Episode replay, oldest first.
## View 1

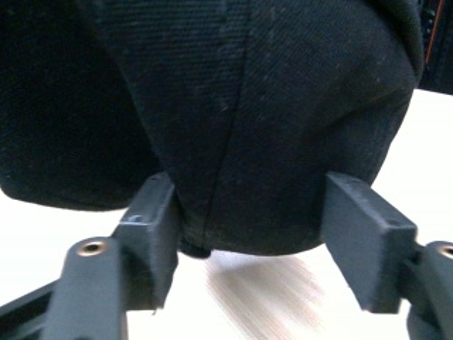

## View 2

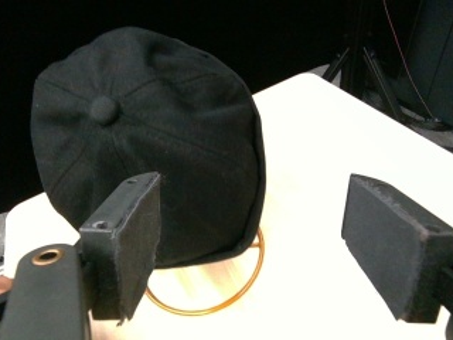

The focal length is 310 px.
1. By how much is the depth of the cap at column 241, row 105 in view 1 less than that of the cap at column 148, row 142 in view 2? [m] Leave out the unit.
0.081
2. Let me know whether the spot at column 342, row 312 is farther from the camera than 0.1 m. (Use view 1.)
yes
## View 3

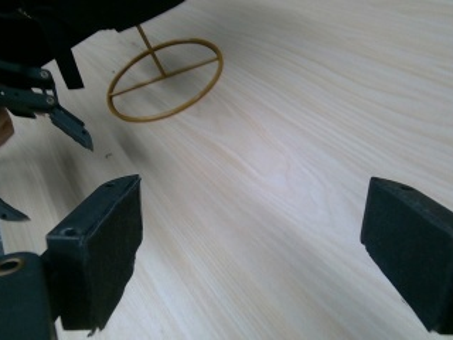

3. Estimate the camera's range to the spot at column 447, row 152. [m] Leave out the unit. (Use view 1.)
0.340
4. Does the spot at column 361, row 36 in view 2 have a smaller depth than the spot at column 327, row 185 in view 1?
no
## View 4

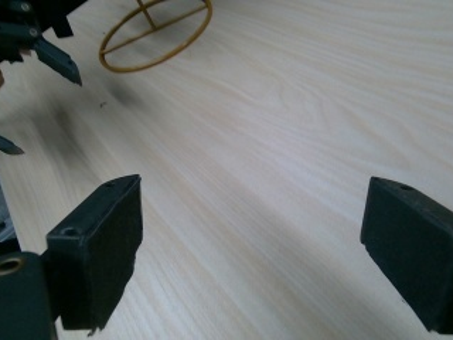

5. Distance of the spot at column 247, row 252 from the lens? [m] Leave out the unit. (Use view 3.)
0.232
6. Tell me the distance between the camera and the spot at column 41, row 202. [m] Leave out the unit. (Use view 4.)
0.282
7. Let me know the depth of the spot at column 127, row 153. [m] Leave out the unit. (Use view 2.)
0.175
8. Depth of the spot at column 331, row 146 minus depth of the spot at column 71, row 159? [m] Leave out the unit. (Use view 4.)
-0.089
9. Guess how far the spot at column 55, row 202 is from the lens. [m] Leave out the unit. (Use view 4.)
0.276
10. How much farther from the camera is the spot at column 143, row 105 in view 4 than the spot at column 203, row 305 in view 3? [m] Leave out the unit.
0.097
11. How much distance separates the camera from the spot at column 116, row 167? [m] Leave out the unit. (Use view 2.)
0.180
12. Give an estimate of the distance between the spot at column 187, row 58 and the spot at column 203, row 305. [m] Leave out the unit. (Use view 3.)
0.319
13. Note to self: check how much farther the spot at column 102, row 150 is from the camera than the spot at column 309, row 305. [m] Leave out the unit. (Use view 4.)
0.131
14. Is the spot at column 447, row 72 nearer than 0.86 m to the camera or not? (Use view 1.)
no
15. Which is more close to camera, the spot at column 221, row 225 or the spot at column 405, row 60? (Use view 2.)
spot at column 221, row 225
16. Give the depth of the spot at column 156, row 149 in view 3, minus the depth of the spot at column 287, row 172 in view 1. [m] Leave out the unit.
0.236
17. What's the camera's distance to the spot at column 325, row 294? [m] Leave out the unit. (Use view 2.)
0.325
